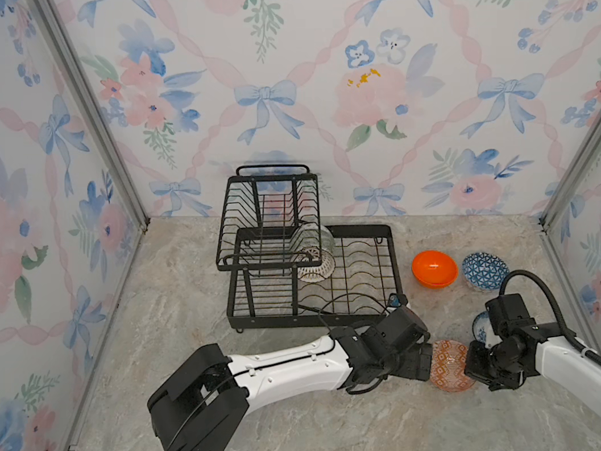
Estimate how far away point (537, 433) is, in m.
0.855
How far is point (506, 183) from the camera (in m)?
1.165
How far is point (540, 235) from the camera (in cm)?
121.3
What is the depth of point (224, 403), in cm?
45.1
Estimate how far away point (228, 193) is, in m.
0.959
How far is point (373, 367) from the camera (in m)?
0.615
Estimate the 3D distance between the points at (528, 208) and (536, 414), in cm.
61.4
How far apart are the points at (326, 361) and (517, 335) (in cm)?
31.2
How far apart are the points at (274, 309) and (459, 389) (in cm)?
45.7
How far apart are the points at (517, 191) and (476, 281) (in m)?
0.312
